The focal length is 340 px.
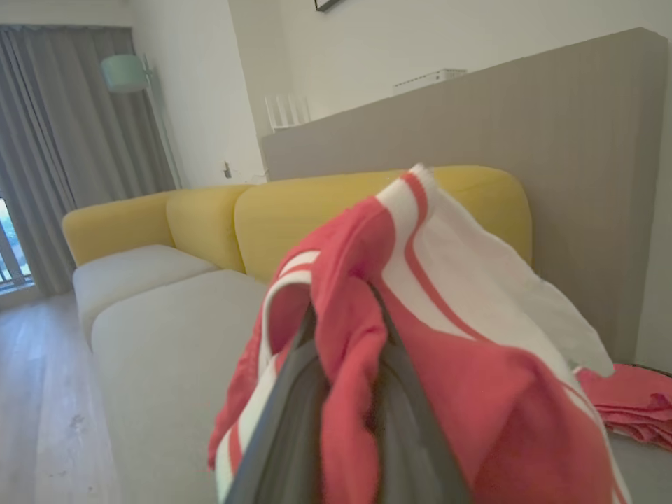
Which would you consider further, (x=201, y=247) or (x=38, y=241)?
(x=38, y=241)

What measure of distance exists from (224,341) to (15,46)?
130.89 inches

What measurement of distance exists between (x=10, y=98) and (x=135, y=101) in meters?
0.877

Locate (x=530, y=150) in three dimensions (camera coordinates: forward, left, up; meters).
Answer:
(0.780, -0.449, 0.234)

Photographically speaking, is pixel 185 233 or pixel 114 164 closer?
pixel 185 233

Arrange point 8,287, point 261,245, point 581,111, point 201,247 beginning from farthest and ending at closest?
point 8,287 > point 201,247 > point 261,245 > point 581,111

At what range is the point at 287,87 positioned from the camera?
1811 mm

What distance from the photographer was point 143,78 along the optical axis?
266.8 centimetres

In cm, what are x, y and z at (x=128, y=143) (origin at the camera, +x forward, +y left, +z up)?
(308.0, 184.4, 96.2)

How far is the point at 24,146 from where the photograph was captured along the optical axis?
2664mm

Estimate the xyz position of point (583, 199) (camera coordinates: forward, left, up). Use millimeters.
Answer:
(720, -536, 115)

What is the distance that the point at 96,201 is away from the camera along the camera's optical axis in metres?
2.969

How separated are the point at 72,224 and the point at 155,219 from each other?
1.592ft

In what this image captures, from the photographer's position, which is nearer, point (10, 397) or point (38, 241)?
point (10, 397)

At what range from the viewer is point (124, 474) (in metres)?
0.517

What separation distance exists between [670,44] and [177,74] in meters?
2.634

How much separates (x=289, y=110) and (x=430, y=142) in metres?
1.034

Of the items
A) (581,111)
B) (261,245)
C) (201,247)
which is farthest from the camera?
(201,247)

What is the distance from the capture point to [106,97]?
116.29 inches

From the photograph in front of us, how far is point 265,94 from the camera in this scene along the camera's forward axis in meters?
1.748

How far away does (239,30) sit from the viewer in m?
1.646

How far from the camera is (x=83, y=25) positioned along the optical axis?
2.761m

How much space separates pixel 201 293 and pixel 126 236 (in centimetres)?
154.7
